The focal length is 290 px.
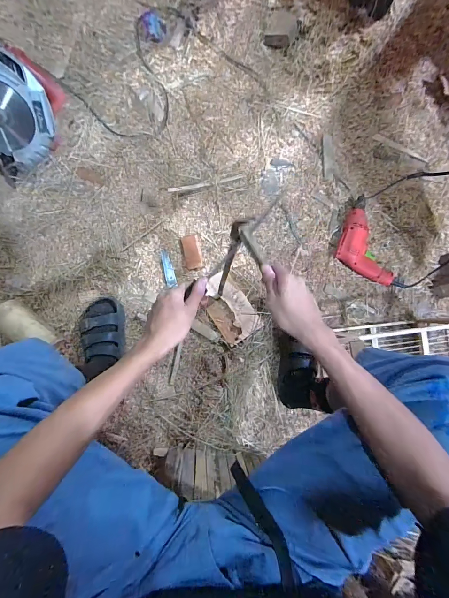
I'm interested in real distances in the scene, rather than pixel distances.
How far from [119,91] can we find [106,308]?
0.650 m

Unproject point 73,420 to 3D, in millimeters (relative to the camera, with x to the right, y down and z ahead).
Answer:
(-170, 137, 327)

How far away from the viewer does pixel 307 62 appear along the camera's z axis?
2.872 ft

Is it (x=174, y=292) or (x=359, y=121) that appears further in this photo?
(x=359, y=121)

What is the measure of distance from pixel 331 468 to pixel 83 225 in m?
0.832

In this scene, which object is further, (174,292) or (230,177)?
(230,177)

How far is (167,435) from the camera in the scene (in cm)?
77.6

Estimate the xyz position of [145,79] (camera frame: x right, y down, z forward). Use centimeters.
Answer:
(-23.6, -66.0, 89.2)

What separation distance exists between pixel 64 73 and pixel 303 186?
2.512ft

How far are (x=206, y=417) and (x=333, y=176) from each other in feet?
2.636

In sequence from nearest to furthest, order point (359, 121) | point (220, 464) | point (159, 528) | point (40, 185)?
1. point (159, 528)
2. point (220, 464)
3. point (40, 185)
4. point (359, 121)

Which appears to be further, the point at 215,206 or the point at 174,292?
the point at 215,206

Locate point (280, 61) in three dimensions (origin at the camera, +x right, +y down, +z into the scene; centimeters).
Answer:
(16.6, -70.9, 88.1)

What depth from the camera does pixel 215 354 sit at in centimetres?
81.2

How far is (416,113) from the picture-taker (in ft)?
2.911

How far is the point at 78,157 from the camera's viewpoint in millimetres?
836

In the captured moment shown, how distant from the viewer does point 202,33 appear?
0.890m

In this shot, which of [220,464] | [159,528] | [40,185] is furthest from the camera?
[40,185]

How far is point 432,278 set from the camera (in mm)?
829

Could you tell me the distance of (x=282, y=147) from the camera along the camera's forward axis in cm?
90.1

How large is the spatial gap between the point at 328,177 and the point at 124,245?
0.644 meters

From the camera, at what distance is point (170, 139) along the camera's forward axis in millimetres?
881

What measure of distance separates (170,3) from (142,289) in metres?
0.873
